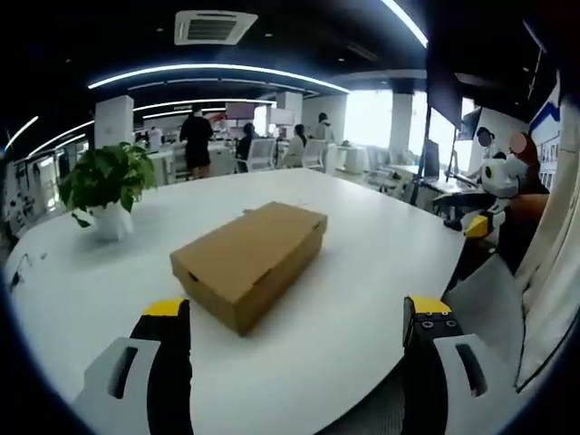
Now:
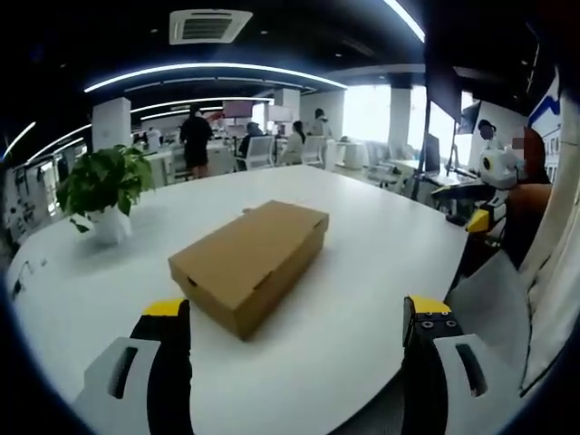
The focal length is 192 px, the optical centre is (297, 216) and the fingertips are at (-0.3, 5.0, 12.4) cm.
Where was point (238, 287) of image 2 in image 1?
[238, 283]
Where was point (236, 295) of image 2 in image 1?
[237, 290]
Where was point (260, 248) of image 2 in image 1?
[260, 247]
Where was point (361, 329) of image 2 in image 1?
[359, 329]
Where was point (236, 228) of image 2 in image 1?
[235, 228]
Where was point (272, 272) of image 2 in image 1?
[271, 269]
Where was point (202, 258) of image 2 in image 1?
[203, 255]
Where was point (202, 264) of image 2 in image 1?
[203, 260]
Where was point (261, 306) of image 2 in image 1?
[259, 303]
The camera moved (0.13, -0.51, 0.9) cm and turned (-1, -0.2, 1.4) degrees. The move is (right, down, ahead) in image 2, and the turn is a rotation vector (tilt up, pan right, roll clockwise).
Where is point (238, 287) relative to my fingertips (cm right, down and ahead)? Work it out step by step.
In image 1: (238, 283)
Lens distortion: small
Corrected for the turn = (238, 283) rotated by (1, 0.2, -1.4) degrees = (241, 281)
Shift in y = 281 - 287 = -6 px, too small to triangulate
Estimated depth ≈ 21.9 cm
Right of the camera ≈ -7.3 cm
Down from the camera ≈ 8.9 cm
From the fingertips = (right, down, depth) - fingertips = (-7.3, 8.9, 21.9) - (-0.3, 5.0, 12.4) = (-7.0, 3.9, 9.5) cm
Is that point where the fingertips would close? no
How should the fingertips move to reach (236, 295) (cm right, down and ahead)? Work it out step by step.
In image 1: (237, 290)
Lens distortion: small
Corrected for the turn = (237, 290) rotated by (1, 0.2, -1.4) degrees = (240, 288)
Shift in y = 288 - 295 = -7 px, too small to triangulate
Estimated depth ≈ 20.6 cm
Right of the camera ≈ -7.2 cm
Down from the camera ≈ 9.5 cm
From the fingertips = (right, down, depth) - fingertips = (-7.2, 9.5, 20.6) - (-0.3, 5.0, 12.4) = (-6.9, 4.5, 8.2) cm
Is that point where the fingertips would close? no
